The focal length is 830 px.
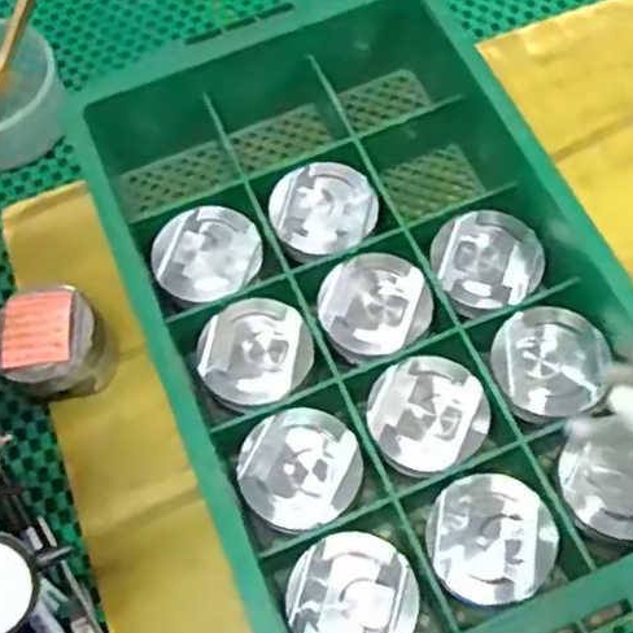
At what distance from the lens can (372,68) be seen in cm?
76.6

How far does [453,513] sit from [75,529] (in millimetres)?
290

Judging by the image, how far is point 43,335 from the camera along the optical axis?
0.63m

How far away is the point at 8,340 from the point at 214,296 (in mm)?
157

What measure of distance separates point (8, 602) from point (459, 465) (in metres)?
0.29

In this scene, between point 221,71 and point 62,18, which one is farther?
point 62,18

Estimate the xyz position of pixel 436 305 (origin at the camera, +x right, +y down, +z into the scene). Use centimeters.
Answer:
(8.8, -0.8, 61.3)

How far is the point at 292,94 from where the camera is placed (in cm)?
76.0

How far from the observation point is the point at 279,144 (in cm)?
76.8

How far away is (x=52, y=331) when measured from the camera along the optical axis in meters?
0.64

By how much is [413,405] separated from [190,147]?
32.7 centimetres

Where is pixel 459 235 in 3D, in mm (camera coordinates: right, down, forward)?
(110, -62, 640)

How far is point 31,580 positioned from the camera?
445 millimetres

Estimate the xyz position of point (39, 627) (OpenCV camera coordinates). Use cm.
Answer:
(-19.2, 21.6, 57.6)

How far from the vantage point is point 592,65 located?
0.79 metres

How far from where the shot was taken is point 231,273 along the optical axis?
2.113 feet

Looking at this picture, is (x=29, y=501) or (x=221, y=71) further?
(x=221, y=71)

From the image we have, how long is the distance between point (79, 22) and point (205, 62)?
24.2 cm

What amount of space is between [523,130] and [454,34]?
0.11m

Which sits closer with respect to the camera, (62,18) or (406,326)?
(406,326)

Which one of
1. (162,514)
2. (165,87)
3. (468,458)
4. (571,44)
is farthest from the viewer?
(571,44)

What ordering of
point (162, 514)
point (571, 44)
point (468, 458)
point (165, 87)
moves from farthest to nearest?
point (571, 44) > point (165, 87) > point (162, 514) > point (468, 458)

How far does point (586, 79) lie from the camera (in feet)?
2.54
